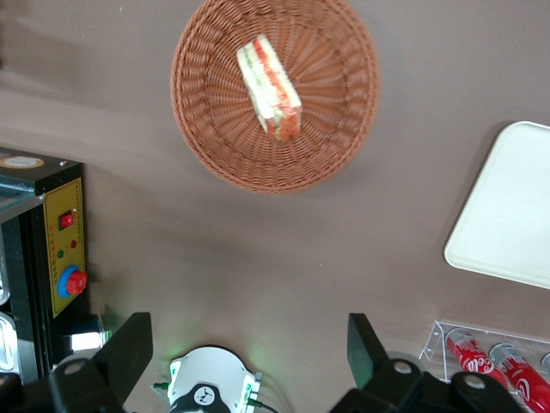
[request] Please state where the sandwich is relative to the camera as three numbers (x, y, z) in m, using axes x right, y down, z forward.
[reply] [-0.010, -0.154, 0.418]
